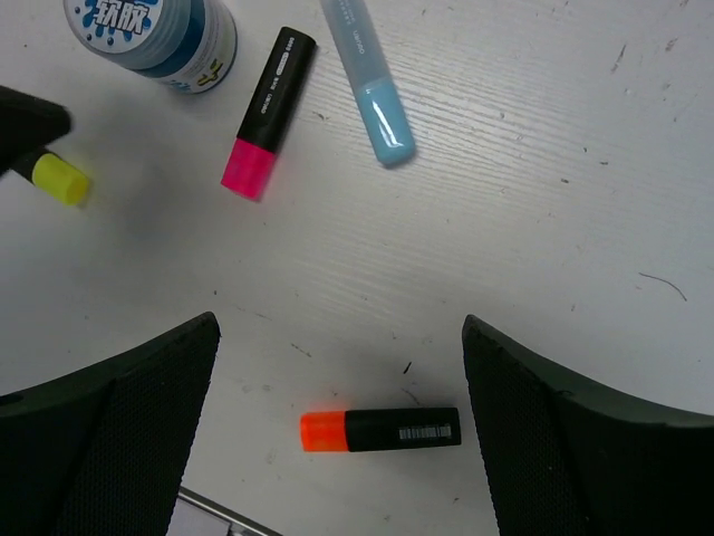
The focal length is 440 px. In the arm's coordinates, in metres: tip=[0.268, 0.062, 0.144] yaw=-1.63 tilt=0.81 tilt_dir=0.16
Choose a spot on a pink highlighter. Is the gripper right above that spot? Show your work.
Pink highlighter: at (273, 103)
Where the gripper would land: (393, 280)
Offset right in the picture ≈ -0.074 m
Offset up in the picture ≈ 0.108 m
Picture right, in the arm's axes = (cos(yaw), sin(yaw)) = (cos(-1.63), sin(-1.63)) = (-0.059, -0.998)
Picture up, in the arm's axes = (-sin(yaw), cos(yaw)) = (0.998, -0.059)
Move = offset right * picture right + offset up * picture up = -0.074 * (-0.059, -0.998) + 0.108 * (0.998, -0.059) = (0.112, 0.067) m
New position = tip + move = (0.268, 0.062) + (0.112, 0.067) = (0.380, 0.129) m
Length of the move = sqrt(0.112^2 + 0.067^2) = 0.131 m
Lined up (within 0.02 m)? 0.131 >= 0.02, so no
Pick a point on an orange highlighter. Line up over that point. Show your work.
Orange highlighter: at (358, 430)
Where the gripper would land: (393, 280)
Offset right in the picture ≈ -0.019 m
Offset up in the picture ≈ -0.096 m
Picture right, in the arm's axes = (cos(yaw), sin(yaw)) = (cos(-1.63), sin(-1.63)) = (-0.059, -0.998)
Picture up, in the arm's axes = (-sin(yaw), cos(yaw)) = (0.998, -0.059)
Move = offset right * picture right + offset up * picture up = -0.019 * (-0.059, -0.998) + (-0.096) * (0.998, -0.059) = (-0.095, 0.025) m
New position = tip + move = (0.268, 0.062) + (-0.095, 0.025) = (0.173, 0.087) m
Length of the move = sqrt((-0.095)^2 + 0.025^2) = 0.098 m
Already lined up (within 0.02 m)? 0.098 >= 0.02, so no
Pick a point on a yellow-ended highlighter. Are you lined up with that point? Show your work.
Yellow-ended highlighter: at (40, 166)
Where the gripper would land: (393, 280)
Offset right in the picture ≈ -0.254 m
Offset up in the picture ≈ 0.074 m
Picture right, in the arm's axes = (cos(yaw), sin(yaw)) = (cos(-1.63), sin(-1.63)) = (-0.059, -0.998)
Picture up, in the arm's axes = (-sin(yaw), cos(yaw)) = (0.998, -0.059)
Move = offset right * picture right + offset up * picture up = -0.254 * (-0.059, -0.998) + 0.074 * (0.998, -0.059) = (0.089, 0.249) m
New position = tip + move = (0.268, 0.062) + (0.089, 0.249) = (0.357, 0.311) m
Length of the move = sqrt(0.089^2 + 0.249^2) = 0.264 m
Lined up (within 0.02 m)? 0.264 >= 0.02, so no
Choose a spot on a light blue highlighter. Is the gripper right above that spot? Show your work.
Light blue highlighter: at (380, 106)
Where the gripper would land: (393, 280)
Offset right in the picture ≈ -0.006 m
Offset up in the picture ≈ 0.102 m
Picture right, in the arm's axes = (cos(yaw), sin(yaw)) = (cos(-1.63), sin(-1.63)) = (-0.059, -0.998)
Picture up, in the arm's axes = (-sin(yaw), cos(yaw)) = (0.998, -0.059)
Move = offset right * picture right + offset up * picture up = -0.006 * (-0.059, -0.998) + 0.102 * (0.998, -0.059) = (0.102, 0.000) m
New position = tip + move = (0.268, 0.062) + (0.102, 0.000) = (0.370, 0.062) m
Length of the move = sqrt(0.102^2 + 0.000^2) = 0.102 m
Lined up (within 0.02 m)? 0.102 >= 0.02, so no
